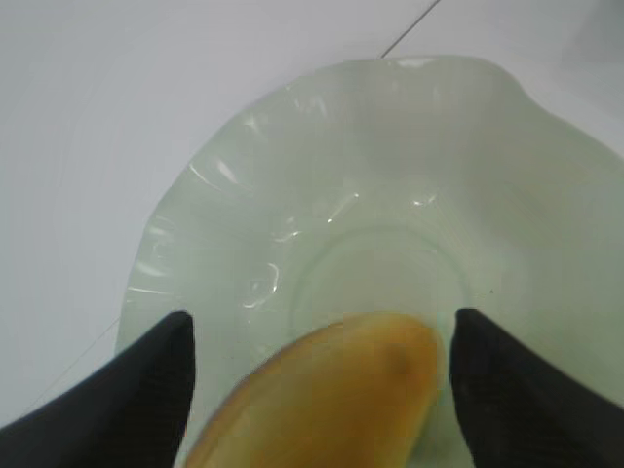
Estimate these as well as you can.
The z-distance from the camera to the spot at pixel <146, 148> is 36.2 centimeters.
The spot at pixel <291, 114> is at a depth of 24.3 centimeters.
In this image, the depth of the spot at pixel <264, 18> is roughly 34.9 centimeters.
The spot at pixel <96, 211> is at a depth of 36.7 centimeters.
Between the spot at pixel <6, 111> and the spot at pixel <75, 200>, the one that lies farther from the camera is the spot at pixel <6, 111>.
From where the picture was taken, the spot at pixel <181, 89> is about 36.6 centimeters away.
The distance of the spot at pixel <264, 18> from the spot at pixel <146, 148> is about 13.0 centimeters.
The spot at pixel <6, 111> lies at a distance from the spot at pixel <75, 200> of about 18.8 centimeters.
